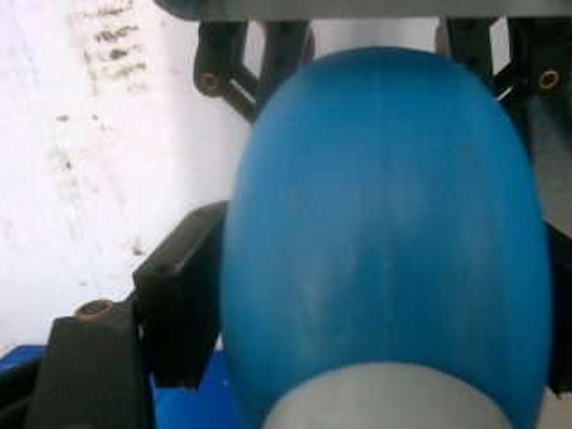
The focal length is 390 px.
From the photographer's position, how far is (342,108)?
0.070m

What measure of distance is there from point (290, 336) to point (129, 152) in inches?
9.62

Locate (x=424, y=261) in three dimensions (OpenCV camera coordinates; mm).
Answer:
(22, 8, 61)

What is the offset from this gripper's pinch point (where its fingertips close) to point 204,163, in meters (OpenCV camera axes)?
(-0.074, -0.042, 0.156)

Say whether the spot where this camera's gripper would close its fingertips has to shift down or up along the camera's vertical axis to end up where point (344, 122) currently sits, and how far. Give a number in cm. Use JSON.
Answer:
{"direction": "up", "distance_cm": 2.4}

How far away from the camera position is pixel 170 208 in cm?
28.3

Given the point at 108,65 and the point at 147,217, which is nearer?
the point at 108,65

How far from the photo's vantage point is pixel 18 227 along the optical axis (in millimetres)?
309

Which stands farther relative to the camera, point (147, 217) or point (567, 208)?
point (567, 208)

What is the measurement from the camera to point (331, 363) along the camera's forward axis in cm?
6.1

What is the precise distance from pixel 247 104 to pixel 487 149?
79 mm

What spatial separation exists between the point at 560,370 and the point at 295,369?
2.09 inches

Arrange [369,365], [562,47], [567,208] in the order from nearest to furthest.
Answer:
1. [369,365]
2. [562,47]
3. [567,208]

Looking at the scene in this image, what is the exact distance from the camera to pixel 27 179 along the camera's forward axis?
11.59 inches

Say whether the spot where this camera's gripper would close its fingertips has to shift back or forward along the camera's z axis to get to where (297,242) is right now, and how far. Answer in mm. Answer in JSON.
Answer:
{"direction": "back", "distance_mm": 47}

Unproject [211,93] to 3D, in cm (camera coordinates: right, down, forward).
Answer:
(-2.2, -3.6, 11.9)

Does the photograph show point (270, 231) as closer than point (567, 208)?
Yes

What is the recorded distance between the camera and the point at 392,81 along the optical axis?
72mm

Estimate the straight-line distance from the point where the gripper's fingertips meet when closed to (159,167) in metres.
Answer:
0.197

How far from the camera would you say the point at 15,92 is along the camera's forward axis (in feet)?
0.899

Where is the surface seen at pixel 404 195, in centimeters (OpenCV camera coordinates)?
(2.0, -0.3, 6.2)

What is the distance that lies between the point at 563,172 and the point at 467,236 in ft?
1.116

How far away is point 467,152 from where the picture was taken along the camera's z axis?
0.064 m

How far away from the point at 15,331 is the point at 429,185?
15.35 inches

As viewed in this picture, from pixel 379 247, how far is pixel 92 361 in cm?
4.8

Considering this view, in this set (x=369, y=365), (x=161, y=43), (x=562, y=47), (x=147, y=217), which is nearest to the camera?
(x=369, y=365)

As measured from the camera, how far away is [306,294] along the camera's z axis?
6.3cm
